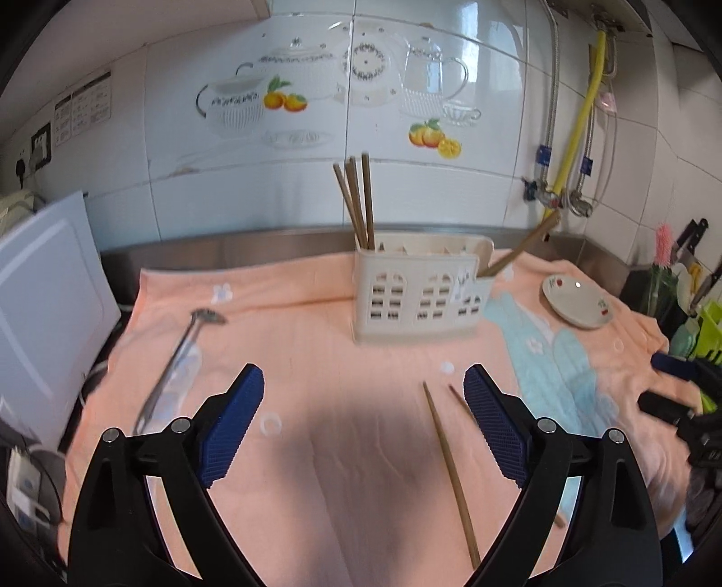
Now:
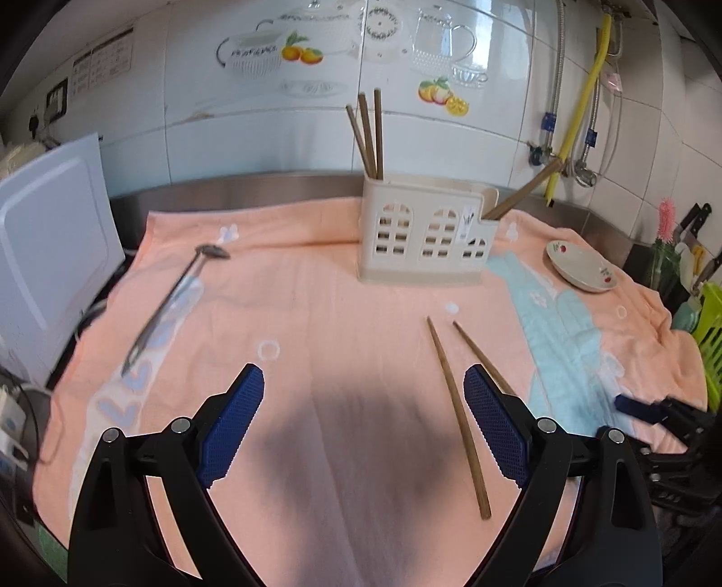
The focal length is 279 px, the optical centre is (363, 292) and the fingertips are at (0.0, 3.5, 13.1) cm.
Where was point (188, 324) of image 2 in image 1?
[191, 398]
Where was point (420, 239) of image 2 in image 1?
[414, 304]
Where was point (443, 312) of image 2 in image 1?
[439, 373]
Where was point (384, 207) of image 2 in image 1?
[377, 276]
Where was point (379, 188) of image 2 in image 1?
[371, 259]
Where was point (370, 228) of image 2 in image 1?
[363, 297]
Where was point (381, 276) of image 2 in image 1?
[376, 339]
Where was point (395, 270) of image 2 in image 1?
[389, 334]
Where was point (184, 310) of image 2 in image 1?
[186, 382]
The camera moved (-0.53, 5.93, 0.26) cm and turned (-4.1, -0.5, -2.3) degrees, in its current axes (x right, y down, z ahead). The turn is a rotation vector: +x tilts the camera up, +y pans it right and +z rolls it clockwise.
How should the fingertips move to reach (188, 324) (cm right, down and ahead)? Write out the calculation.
In image 1: (191, 398)
Lens distortion: too large to triangulate
Estimated depth ~ 27.2 cm
Right of the camera ~ -20.1 cm
Down from the camera ~ 3.7 cm
From the fingertips = (right, down, depth) - fingertips = (-20.1, 3.7, 27.2) - (0.0, 3.5, 13.1) = (-20.1, 0.2, 14.1) cm
Would closing now pinch that exact spot? no
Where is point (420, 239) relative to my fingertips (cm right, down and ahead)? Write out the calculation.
In image 1: (414, 304)
Lens distortion: small
With the camera's turn undone = (414, 304) rotated by (4.1, 0.5, 2.3) degrees = (416, 286)
Disparity in y = 286 - 239 = 47 px
Pixels from centre = 286 - 292 = -6 px
Depth = (focal length * move down - pixels from centre * move ahead) / disparity = (279 * 5.93 - (-6) * 0.26) / 47 = (1654.47 - (-1.56)) / 47 = 1656.03 / 47 = 35.2 cm
Right of the camera = (x - centre x) * depth / focal length = (420 - 363) * 35.2 / 279 = 7.2 cm
Down from the camera = (y - centre y) * depth / focal length = (239 - 292) * 35.2 / 279 = -6.7 cm
From the fingertips = (right, down, depth) - fingertips = (7.2, -6.7, 35.2) - (0.0, 3.5, 13.1) = (7.2, -10.2, 22.1) cm
Would closing now pinch that exact spot? no
